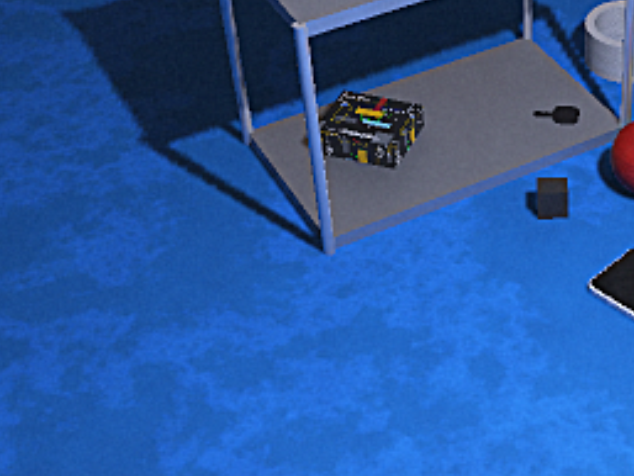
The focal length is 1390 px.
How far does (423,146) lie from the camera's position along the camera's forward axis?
144.1 cm

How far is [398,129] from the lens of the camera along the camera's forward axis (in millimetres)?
1422

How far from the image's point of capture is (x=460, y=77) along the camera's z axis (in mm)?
1527

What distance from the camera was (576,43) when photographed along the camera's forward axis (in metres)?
1.582

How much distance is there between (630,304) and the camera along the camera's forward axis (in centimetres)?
124.6

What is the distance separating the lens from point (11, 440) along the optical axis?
1.226 metres
